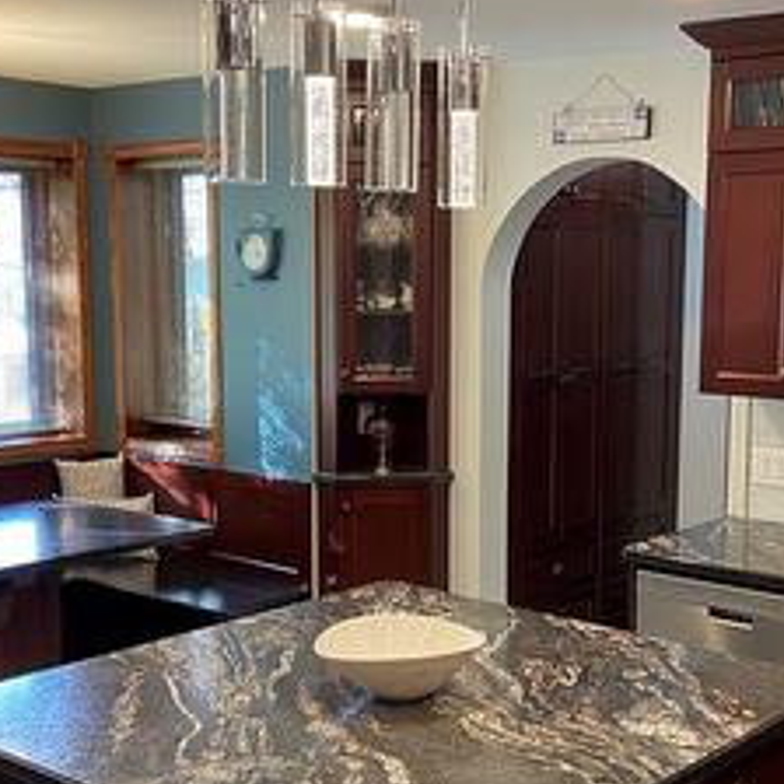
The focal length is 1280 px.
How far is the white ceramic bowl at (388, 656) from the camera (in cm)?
238.5
